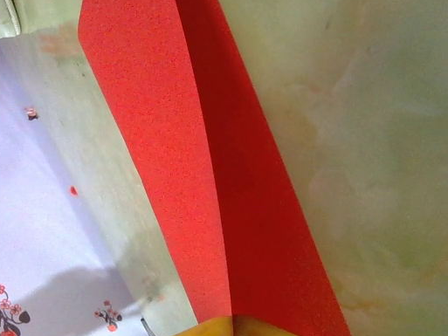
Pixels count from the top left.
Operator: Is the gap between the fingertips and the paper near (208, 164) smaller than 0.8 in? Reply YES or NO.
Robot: NO.
